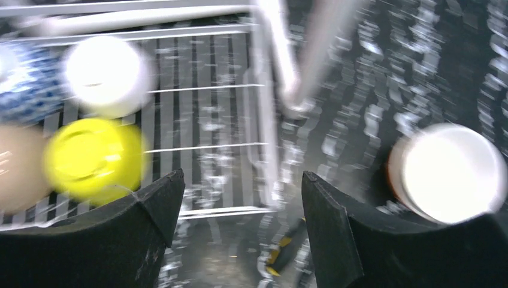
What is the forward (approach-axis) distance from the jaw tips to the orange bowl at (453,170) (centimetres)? 9.3 cm.
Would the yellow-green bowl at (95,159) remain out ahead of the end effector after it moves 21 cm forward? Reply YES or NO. NO
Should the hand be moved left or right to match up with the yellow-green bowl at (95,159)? I'd say left.
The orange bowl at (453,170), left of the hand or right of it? My answer: right.
